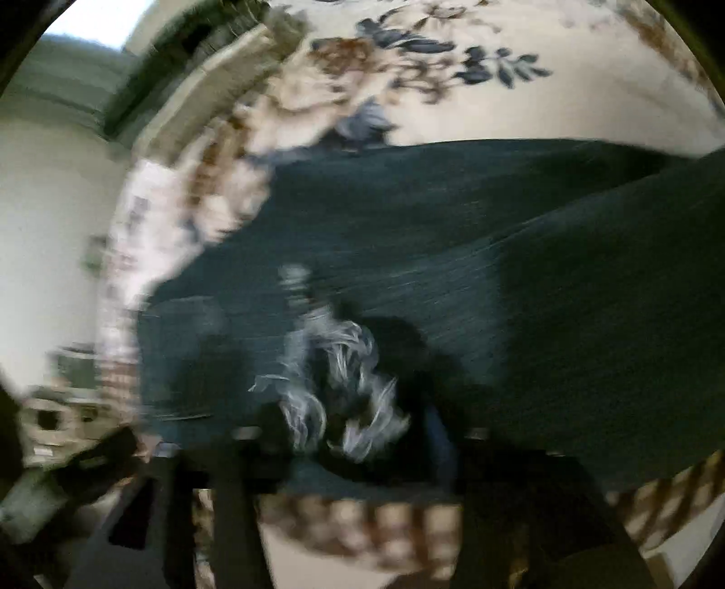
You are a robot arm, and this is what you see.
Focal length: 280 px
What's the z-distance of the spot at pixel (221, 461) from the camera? 2.4 inches.
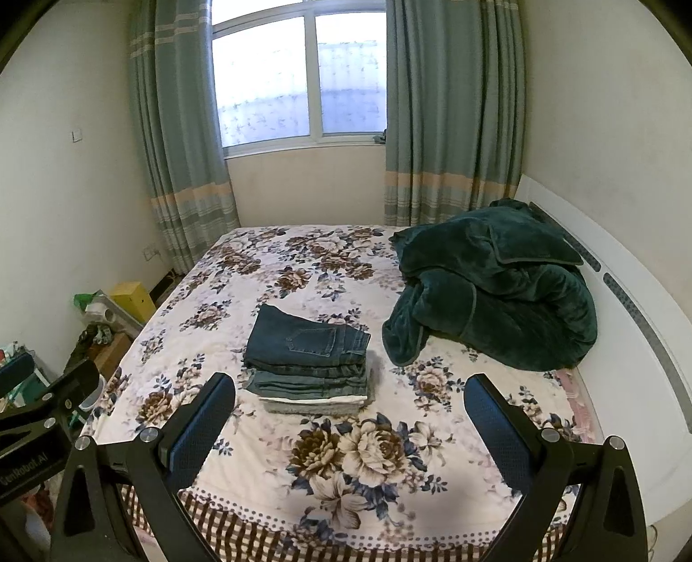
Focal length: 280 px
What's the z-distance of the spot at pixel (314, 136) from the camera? 67.8 inches.
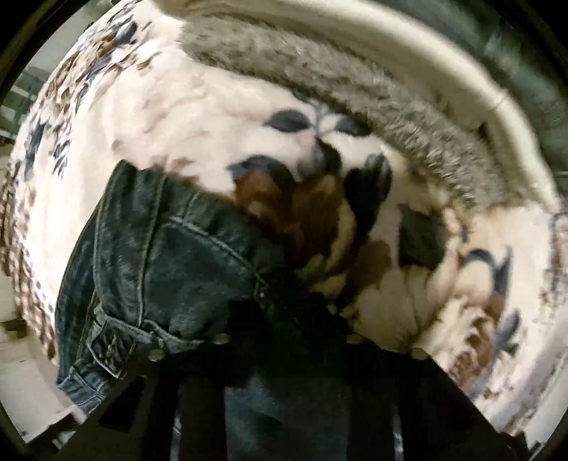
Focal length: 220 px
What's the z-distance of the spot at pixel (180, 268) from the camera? 4.8 inches.
